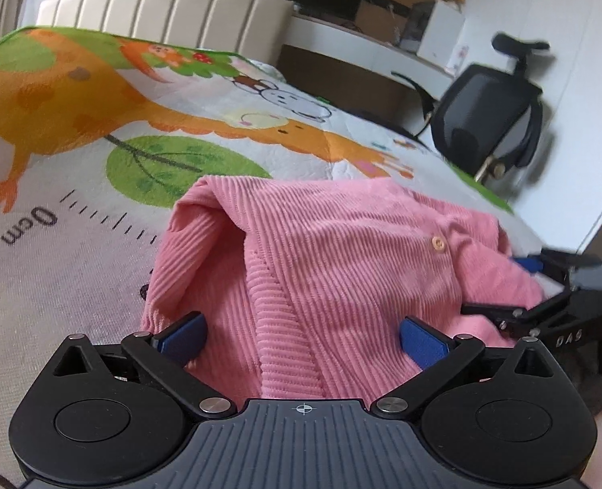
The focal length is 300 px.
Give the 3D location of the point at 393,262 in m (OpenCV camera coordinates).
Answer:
(0.050, 0.010, 0.157)

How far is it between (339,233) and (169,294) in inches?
3.49

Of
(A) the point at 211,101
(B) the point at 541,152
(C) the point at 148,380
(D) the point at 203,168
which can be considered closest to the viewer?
(C) the point at 148,380

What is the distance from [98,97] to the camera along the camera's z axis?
0.840ft

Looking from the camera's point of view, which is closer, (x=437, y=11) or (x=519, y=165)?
(x=519, y=165)

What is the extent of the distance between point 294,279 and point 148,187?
0.153m

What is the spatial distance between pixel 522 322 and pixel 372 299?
0.113 m

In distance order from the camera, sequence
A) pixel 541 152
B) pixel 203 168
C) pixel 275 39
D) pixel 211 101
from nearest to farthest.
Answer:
pixel 203 168
pixel 211 101
pixel 541 152
pixel 275 39

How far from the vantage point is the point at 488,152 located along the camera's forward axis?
2.845 feet

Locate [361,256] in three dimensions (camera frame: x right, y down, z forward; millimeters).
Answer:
(31, 6, 154)

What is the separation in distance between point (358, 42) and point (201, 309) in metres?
1.486

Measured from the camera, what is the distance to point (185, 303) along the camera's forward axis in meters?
0.135

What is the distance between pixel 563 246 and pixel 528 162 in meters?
0.294

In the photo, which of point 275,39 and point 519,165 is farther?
point 275,39

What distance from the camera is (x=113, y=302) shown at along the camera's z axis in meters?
0.133

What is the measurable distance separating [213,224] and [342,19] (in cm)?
187.8

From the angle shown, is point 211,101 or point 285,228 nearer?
point 285,228

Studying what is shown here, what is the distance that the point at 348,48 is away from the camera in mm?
1216

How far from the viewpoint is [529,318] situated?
0.500ft

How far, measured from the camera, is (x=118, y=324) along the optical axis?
12.5 cm

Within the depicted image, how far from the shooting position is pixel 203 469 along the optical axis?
41 millimetres

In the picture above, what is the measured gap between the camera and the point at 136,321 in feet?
0.427

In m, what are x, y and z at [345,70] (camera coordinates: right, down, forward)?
(0.265, -1.054, 1.616)
